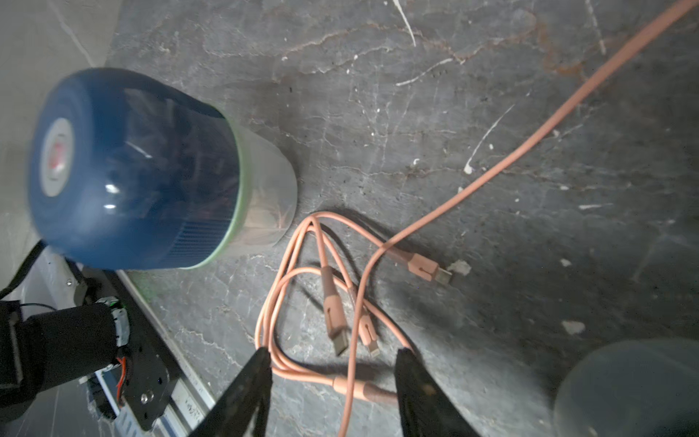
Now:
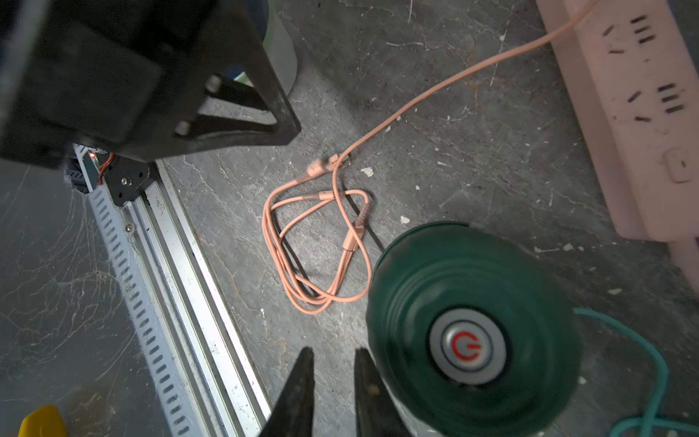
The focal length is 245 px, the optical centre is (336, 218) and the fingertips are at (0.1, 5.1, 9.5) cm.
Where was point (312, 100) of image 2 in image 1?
[330, 201]
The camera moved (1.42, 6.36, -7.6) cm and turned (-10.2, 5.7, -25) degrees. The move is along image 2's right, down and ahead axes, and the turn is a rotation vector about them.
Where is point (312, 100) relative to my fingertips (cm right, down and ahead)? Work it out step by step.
Same point in image 1: (330, 201)
Lens distortion: small, but non-square pixels can throw off triangulation
Depth by eye ≈ 23.8 cm
Right of the camera ≈ -2.3 cm
Down from the camera ≈ -10.7 cm
Offset = (right, down, depth) - fingertips = (-2.3, -10.7, 23.8) - (0.1, 5.1, 9.5) = (-2.4, -15.8, 14.3) cm
Would closing now pinch that exact spot? no
